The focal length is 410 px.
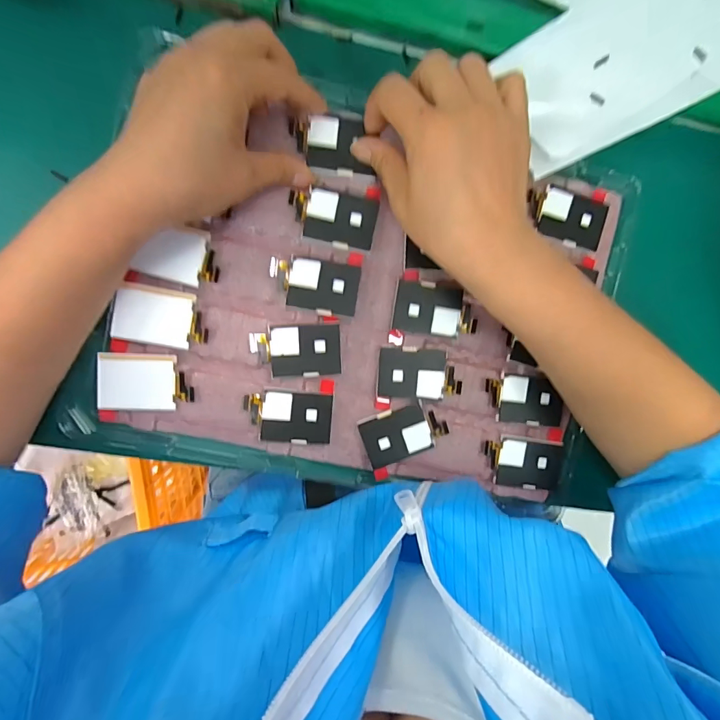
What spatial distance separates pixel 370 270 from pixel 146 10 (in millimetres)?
209

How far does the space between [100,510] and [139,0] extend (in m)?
0.803

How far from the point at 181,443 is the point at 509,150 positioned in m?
0.270

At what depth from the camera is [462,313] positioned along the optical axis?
28.6 cm

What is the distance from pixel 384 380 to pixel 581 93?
232 millimetres

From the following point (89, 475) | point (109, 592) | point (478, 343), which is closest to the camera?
point (109, 592)

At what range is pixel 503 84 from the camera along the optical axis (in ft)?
0.756

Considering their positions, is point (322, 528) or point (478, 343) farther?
point (478, 343)

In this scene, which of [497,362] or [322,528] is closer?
[322,528]

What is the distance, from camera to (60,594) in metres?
0.167

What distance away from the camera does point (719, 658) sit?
0.561ft

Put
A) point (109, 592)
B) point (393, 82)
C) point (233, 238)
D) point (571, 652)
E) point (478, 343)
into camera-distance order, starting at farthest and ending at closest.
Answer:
point (478, 343) → point (233, 238) → point (393, 82) → point (109, 592) → point (571, 652)

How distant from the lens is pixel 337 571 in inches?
8.38

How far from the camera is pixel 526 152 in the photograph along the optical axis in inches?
9.11

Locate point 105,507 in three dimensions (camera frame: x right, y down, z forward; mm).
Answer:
(-479, 278, 779)

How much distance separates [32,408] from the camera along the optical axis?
0.227 metres

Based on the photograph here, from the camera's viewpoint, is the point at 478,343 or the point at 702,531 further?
the point at 478,343

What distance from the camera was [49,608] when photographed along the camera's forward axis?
0.160 m

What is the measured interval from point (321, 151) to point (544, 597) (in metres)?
0.272

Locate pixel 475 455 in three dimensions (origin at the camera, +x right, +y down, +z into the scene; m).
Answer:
(0.083, 0.069, 0.298)

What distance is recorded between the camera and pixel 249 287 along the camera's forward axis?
27.1cm

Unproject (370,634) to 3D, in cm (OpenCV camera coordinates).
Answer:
(0.4, 11.5, 17.4)
